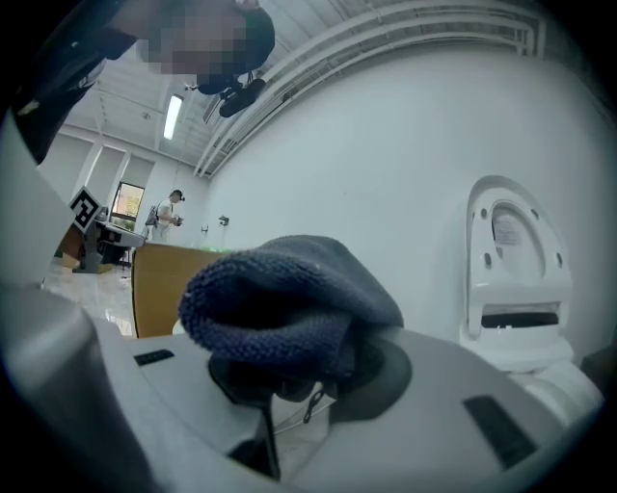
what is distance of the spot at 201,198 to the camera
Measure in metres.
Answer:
2.961 metres
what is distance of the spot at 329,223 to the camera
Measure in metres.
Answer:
0.828 metres
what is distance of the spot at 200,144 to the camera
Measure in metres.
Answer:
2.308 metres
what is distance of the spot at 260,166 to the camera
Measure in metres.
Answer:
1.496 metres
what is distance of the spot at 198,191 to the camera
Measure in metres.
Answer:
2.926 metres
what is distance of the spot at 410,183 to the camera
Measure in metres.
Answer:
0.587 metres
